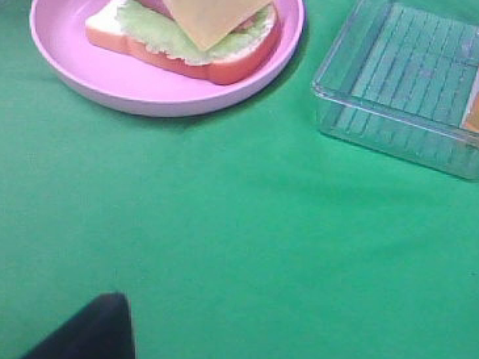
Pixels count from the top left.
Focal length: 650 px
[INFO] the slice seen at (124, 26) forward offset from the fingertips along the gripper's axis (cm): 40.1
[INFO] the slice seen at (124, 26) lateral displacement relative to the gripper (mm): left by 131
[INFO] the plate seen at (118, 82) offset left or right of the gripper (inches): left by 5.3
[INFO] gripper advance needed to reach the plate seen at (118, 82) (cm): 37.9
